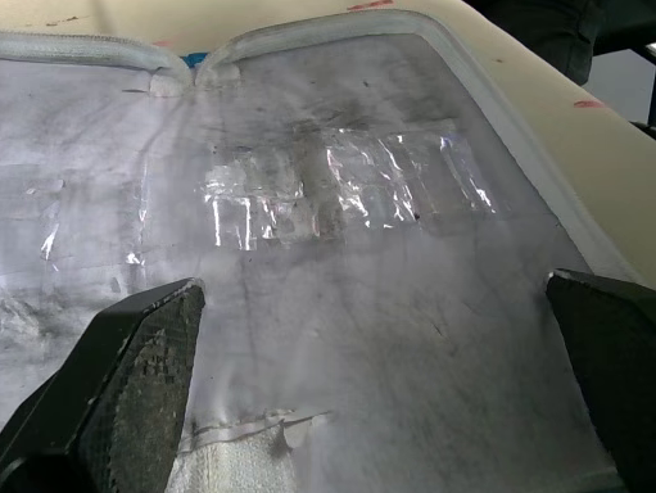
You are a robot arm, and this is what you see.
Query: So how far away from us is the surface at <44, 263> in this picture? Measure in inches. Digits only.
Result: 4.2
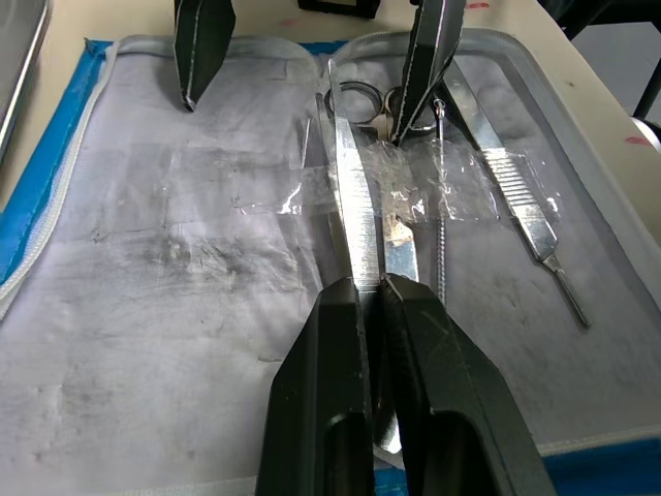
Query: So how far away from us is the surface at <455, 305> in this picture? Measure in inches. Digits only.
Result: 4.2
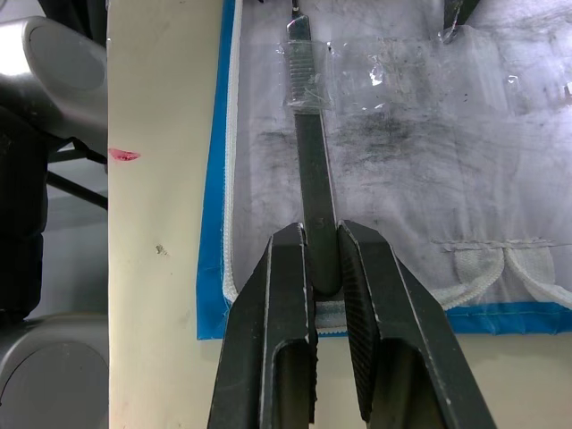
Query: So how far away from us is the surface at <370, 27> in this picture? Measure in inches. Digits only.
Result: 5.1
